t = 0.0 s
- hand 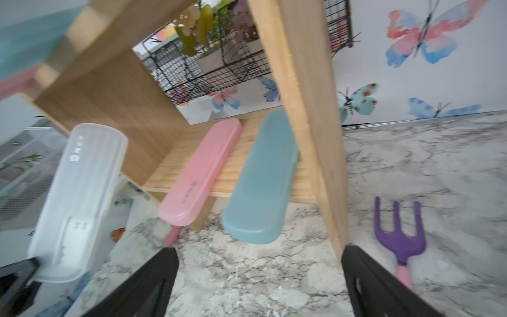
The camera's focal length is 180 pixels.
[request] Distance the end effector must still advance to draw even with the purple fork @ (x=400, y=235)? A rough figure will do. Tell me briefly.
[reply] Close to 163 mm.
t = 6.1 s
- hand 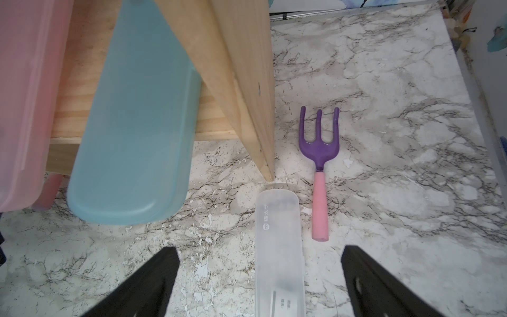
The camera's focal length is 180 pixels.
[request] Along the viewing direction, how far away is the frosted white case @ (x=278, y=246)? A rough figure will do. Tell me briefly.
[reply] Maybe 278 mm.
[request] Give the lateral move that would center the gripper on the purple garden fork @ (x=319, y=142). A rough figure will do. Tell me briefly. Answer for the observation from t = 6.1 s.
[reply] It's 111 mm to the right.
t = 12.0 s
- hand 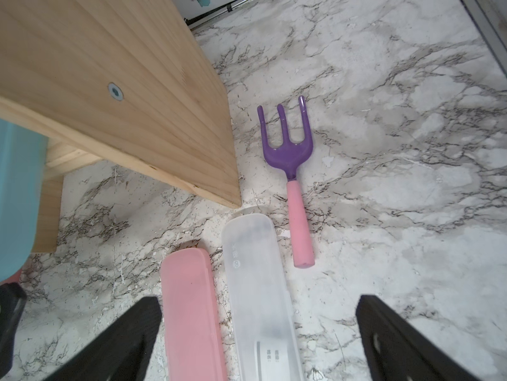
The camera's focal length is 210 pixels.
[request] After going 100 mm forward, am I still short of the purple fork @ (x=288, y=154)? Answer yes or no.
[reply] Yes.
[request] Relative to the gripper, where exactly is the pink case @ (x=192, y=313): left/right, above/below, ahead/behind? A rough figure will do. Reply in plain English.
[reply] 87 mm to the left, 179 mm down and 125 mm forward, relative to the hand.
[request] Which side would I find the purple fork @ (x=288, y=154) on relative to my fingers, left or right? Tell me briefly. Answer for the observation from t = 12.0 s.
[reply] Right, I think.
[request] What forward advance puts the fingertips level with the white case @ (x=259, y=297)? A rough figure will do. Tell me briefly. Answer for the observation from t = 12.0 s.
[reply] 123 mm along the approach axis.
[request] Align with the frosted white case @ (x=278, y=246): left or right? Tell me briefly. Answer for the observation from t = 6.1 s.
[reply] Looks like right.
